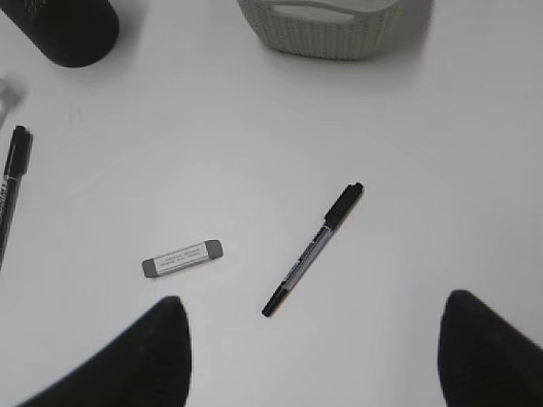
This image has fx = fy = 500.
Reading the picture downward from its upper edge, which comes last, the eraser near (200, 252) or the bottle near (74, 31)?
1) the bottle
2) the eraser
2
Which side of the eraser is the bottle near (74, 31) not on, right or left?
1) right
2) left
1
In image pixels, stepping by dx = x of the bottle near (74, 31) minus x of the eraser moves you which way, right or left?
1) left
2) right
1
